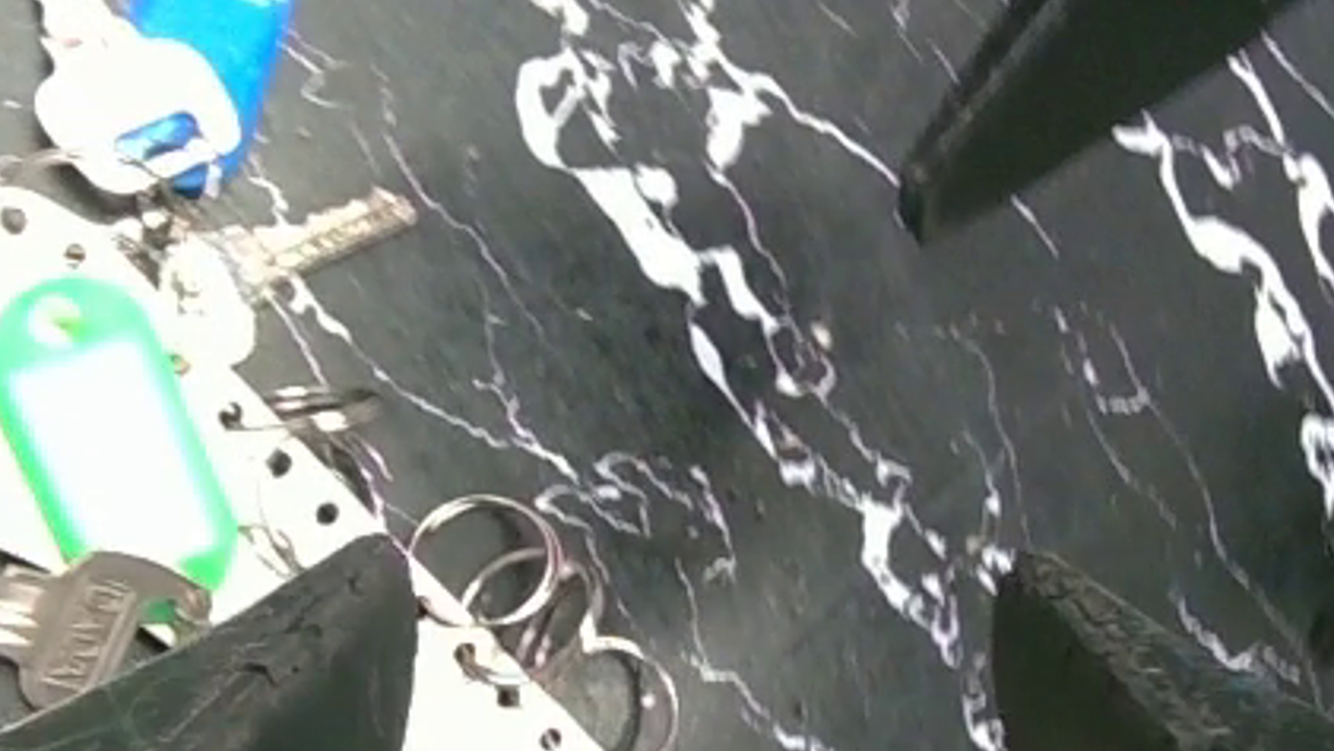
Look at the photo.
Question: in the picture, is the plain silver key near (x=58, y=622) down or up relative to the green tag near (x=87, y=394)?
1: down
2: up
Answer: 1

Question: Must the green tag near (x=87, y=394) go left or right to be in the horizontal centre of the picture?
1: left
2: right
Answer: 2

